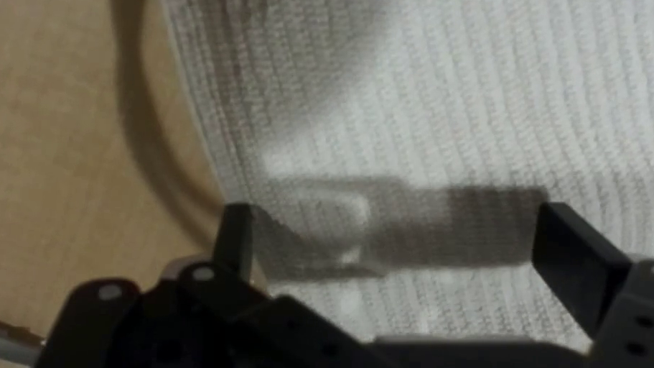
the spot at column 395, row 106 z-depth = 0.16 m.
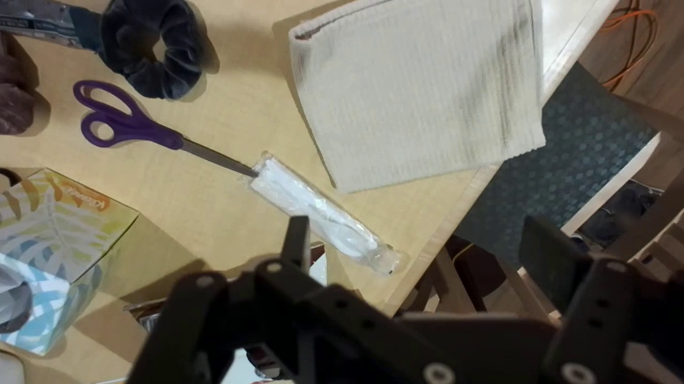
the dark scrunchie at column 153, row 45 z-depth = 0.38 m.
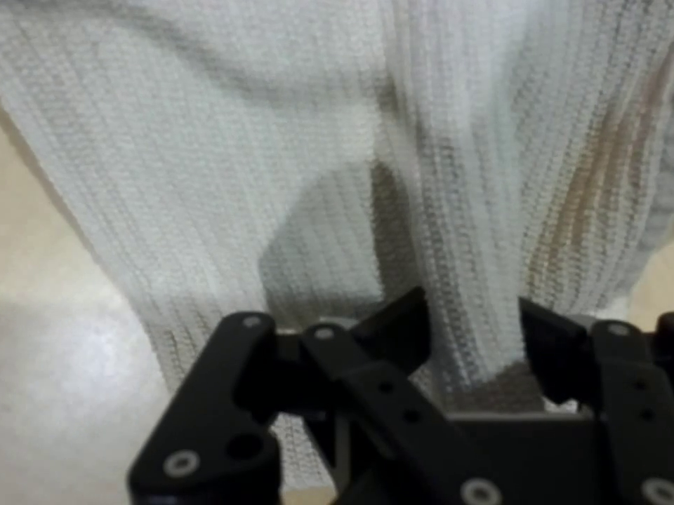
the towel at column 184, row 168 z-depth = 0.15 m.
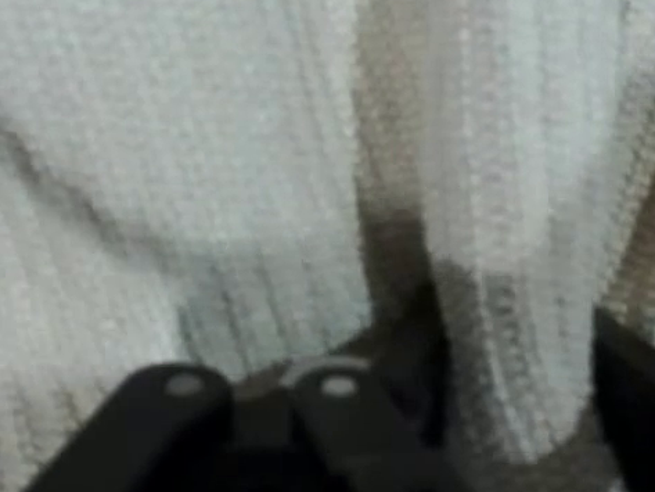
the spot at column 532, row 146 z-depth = 0.15 m.
